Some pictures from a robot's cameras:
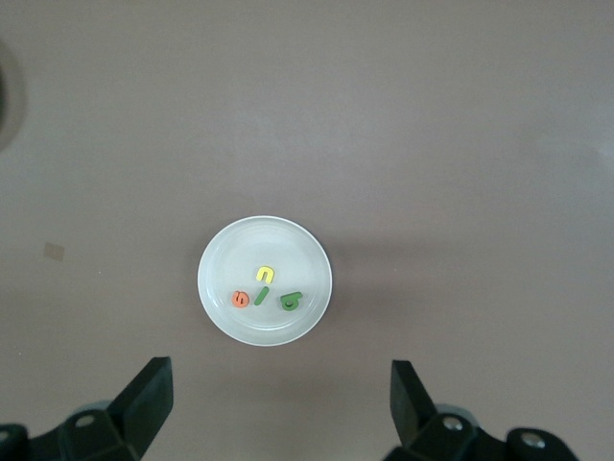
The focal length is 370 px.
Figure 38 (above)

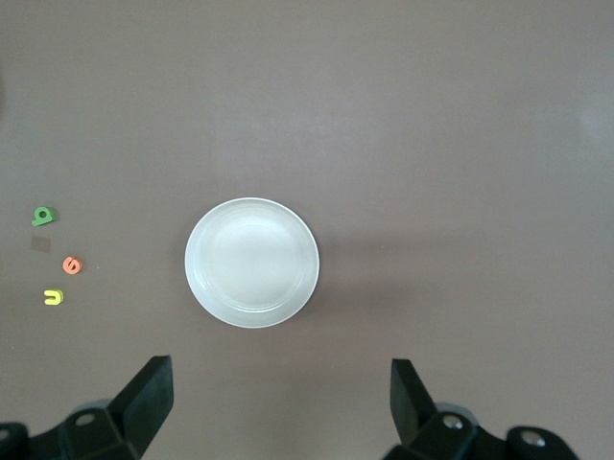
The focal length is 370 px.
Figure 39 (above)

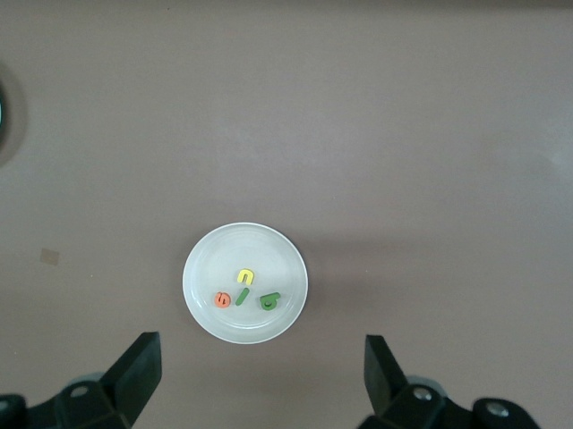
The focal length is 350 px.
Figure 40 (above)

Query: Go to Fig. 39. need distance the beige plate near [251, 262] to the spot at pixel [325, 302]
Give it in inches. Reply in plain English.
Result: Measured in 3D, the distance from the beige plate near [251, 262] to the spot at pixel [325, 302] is 5.2 in.
